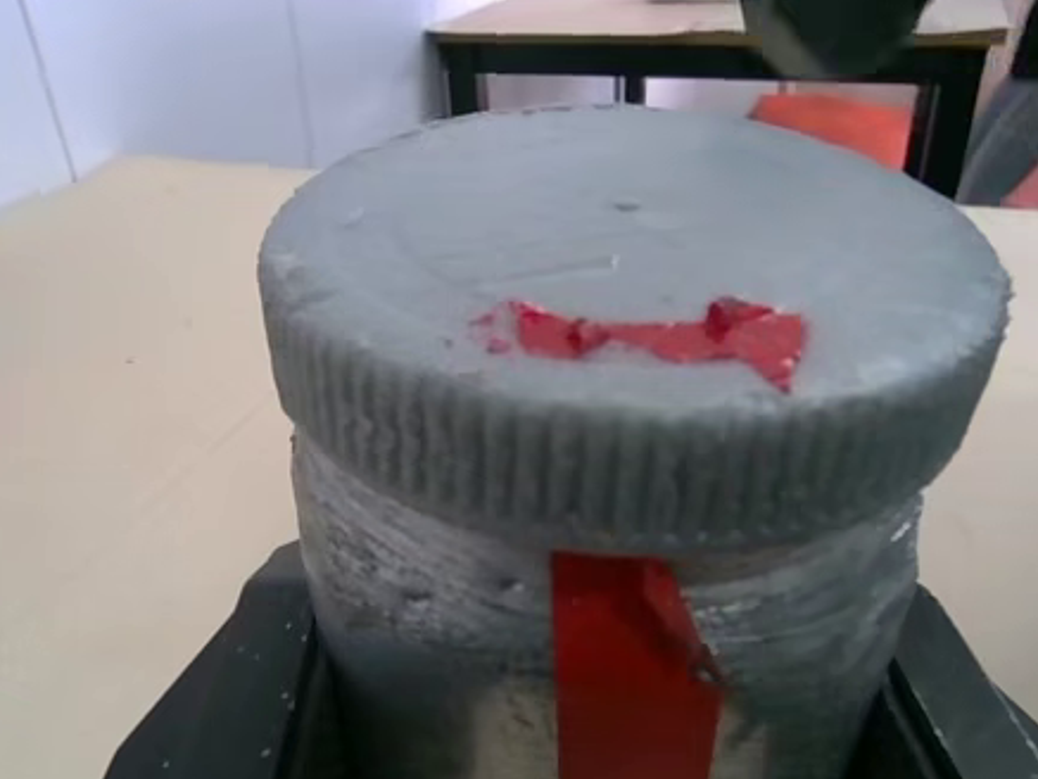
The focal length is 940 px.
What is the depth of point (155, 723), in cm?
6.4
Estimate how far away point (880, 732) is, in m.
0.07
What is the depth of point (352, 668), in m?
0.07
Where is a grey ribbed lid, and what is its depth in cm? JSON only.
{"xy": [587, 212], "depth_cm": 6.6}
